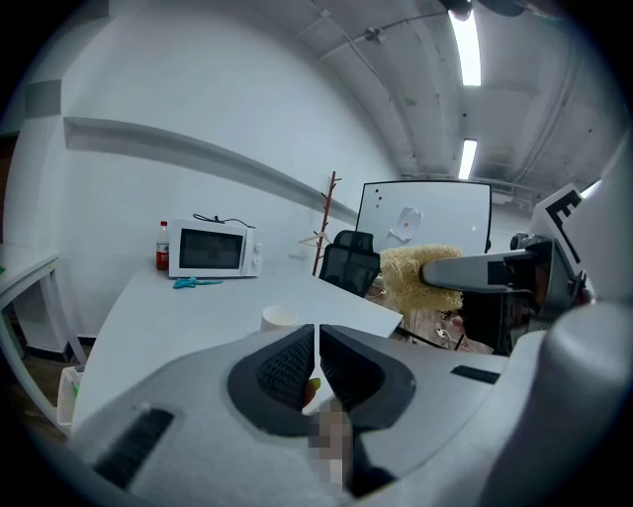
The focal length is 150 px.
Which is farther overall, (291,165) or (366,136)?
(366,136)

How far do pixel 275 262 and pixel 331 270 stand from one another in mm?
527

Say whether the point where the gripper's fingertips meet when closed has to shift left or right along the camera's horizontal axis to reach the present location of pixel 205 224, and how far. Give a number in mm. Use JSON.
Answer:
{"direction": "left", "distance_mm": 459}

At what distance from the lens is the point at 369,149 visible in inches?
74.70

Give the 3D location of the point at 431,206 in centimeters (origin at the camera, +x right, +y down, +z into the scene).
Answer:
(93.0, -36.9, 99.9)

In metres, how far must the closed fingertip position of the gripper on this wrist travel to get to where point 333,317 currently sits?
0.449

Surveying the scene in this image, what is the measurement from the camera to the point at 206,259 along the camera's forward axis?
552mm

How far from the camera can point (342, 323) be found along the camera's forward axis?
48.4 centimetres

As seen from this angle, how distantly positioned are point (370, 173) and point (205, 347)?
8.199ft

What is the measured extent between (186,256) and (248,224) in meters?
0.659

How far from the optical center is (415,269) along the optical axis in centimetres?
13.1

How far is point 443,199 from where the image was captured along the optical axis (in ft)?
3.049

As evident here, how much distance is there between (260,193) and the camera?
1.114 metres

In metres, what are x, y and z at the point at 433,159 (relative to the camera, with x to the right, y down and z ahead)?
(2.484, -1.954, 2.370)

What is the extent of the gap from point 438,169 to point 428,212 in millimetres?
2928

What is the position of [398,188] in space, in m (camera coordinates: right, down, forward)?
(0.755, -0.587, 1.216)

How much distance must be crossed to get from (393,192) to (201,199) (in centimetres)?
155.5

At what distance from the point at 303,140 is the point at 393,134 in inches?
76.70

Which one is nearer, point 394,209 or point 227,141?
point 227,141

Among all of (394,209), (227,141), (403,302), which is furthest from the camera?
(394,209)

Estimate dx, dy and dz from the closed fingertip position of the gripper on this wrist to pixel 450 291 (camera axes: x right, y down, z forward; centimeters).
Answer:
(12.0, -1.6, 0.1)

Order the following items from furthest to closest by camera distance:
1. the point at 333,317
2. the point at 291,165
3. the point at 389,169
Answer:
the point at 389,169
the point at 291,165
the point at 333,317

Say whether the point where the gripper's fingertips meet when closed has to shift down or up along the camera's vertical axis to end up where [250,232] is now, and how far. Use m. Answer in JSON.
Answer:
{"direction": "up", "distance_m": 0.147}

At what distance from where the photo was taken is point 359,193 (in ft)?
6.268

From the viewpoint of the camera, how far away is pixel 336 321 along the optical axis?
0.492m

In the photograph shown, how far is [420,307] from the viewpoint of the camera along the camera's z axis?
0.127 m

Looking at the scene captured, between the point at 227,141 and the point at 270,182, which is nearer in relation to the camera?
the point at 227,141
